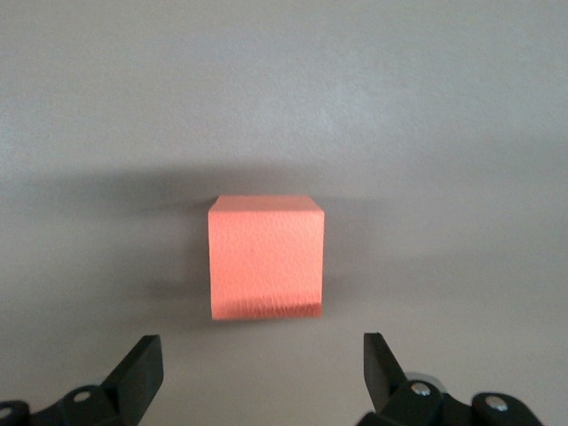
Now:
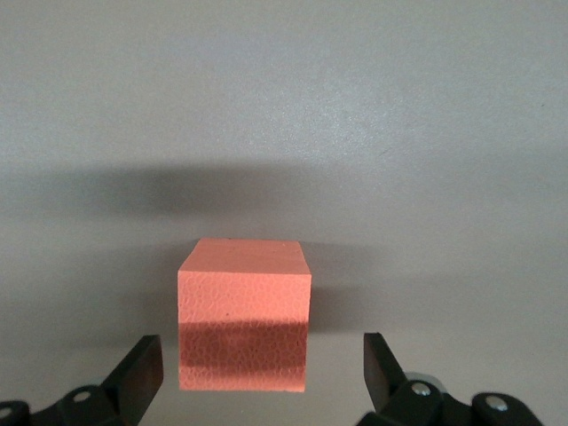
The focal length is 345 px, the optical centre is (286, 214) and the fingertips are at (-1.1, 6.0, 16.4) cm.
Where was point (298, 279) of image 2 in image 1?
[313, 215]
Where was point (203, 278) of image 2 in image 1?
[231, 217]
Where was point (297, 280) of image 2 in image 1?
[312, 216]
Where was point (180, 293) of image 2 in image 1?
[211, 233]
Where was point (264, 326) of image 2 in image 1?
[285, 258]
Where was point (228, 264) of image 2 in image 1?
[250, 207]
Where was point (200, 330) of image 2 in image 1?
[228, 265]
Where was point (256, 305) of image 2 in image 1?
[277, 240]
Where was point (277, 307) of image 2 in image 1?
[295, 241]
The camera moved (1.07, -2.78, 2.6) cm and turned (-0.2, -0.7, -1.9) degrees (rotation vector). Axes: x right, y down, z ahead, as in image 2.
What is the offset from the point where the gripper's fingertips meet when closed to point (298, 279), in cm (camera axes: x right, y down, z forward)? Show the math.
In image 1: (313, 215)
Lens distortion: small
With the camera's turn undone = (313, 215) rotated by (0.2, 0.7, 1.9) degrees = (317, 215)
Shift in y = 215 - 279 = -64 px
Pixels from centre = 215 - 214 = 1 px
Depth = (focal length × move down - pixels from centre × move ahead) / shift = (345 × (-2.78) - 1 × 2.6) / (-64) = (-959.1 - 2.6) / (-64) = -961.7 / (-64) = 15.0 cm
Right of the camera = (x - centre x) × depth / focal length = (298 - 286) × 15.0 / 345 = 0.5 cm
Down from the camera = (y - centre y) × depth / focal length = (279 - 214) × 15.0 / 345 = 2.8 cm
Offset = (right, down, depth) - fingertips = (0.5, 2.8, 15.0) - (-1.1, 6.0, 16.4) = (1.6, -3.2, -1.4) cm
Between the fingers? no
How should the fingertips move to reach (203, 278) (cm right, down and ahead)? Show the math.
In image 1: (231, 217)
Lens distortion: small
With the camera's turn undone = (231, 217) rotated by (0.2, 0.7, 1.9) degrees = (235, 214)
Shift in y = 214 - 278 = -64 px
Pixels from centre = 214 - 214 = 0 px
Depth = (focal length × move down - pixels from centre × move ahead) / shift = (345 × (-2.78) - 0 × 2.6) / (-64) = (-959.1 - 0) / (-64) = -959.1 / (-64) = 15.0 cm
Right of the camera = (x - centre x) × depth / focal length = (203 - 286) × 15.0 / 345 = -3.6 cm
Down from the camera = (y - centre y) × depth / focal length = (278 - 214) × 15.0 / 345 = 2.8 cm
Offset = (right, down, depth) - fingertips = (-3.6, 2.8, 15.0) - (-1.1, 6.0, 16.4) = (-2.5, -3.2, -1.4) cm
Between the fingers? no
